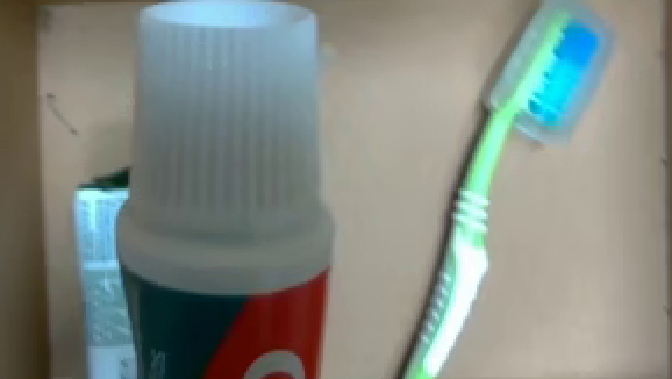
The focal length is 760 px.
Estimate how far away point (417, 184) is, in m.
0.218
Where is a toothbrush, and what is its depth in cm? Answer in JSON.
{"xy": [561, 52], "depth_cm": 21.0}
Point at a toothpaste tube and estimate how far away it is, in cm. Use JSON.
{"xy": [224, 219], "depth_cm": 6.7}
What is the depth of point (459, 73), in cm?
21.8
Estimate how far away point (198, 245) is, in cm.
6.7
